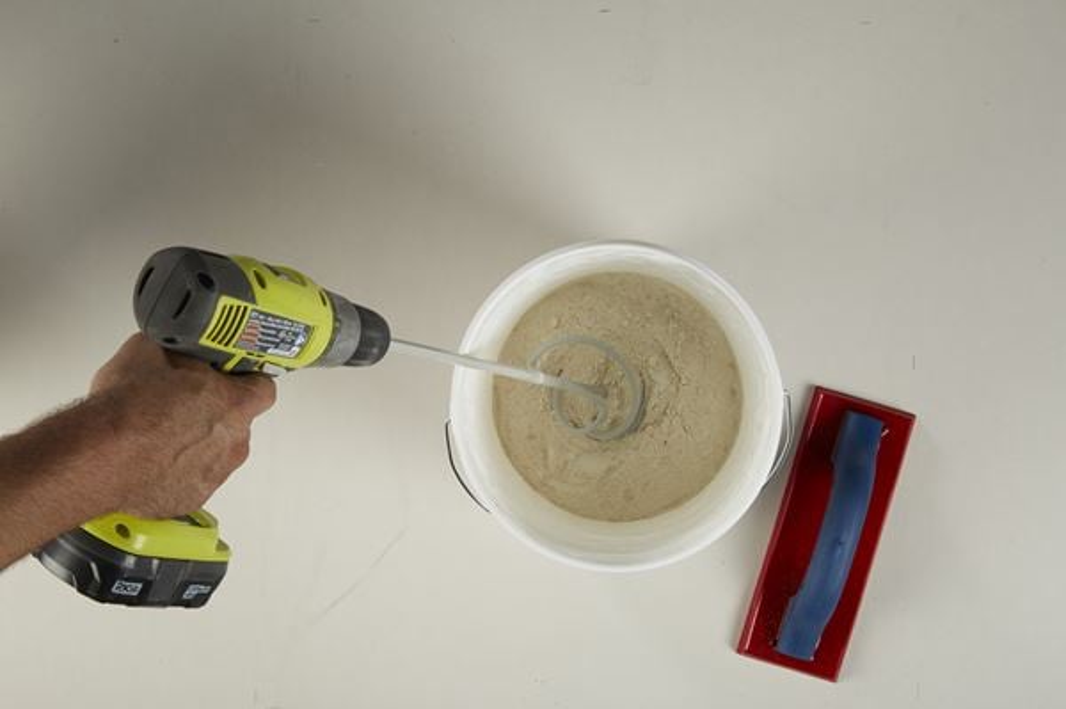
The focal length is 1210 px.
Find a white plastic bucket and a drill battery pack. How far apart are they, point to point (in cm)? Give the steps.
White plastic bucket: at (597, 533), depth ≈ 95.9 cm
Drill battery pack: at (141, 560), depth ≈ 82.6 cm
Gap in the image plane ≈ 31.8 cm
Depth gap = 95.9 − 82.6 = 13.3 cm
Total distance = √(gap in the image plane² + depth gap²) = √(31.8² + 13.3²) = 34.5 cm
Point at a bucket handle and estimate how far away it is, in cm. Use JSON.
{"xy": [768, 478], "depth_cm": 98.5}
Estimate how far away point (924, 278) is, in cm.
99.5
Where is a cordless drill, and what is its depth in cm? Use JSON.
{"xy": [233, 343], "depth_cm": 77.4}
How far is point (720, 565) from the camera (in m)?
1.013
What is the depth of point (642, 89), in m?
1.002
